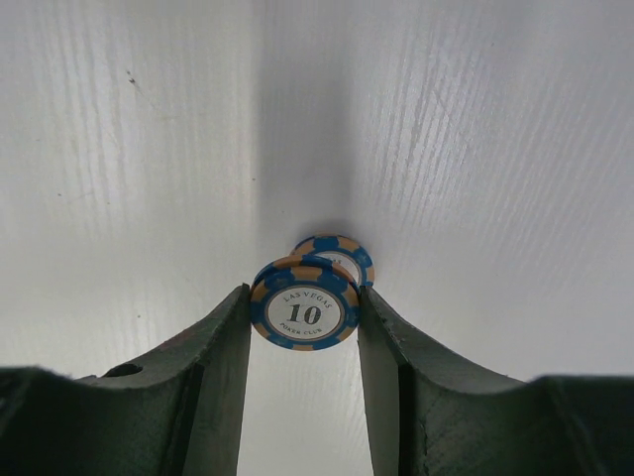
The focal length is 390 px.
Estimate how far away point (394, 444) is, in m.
0.088
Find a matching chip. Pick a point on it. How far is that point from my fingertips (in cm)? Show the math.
Where the fingertips would meet: pixel (307, 294), depth ≈ 14.9 cm
Matching chip: pixel (349, 254), depth ≈ 17.0 cm
Forward = object depth - fingertip depth = 17.0 - 14.9 = 2.1 cm
Right of the fingertips ≈ 1.8 cm
Down from the fingertips ≈ -1.4 cm
Total distance = √(forward² + right² + down²) = √(2.1² + 1.8² + (-1.4)²) = 3.1 cm
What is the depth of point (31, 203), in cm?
16.8
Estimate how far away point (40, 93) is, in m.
0.146
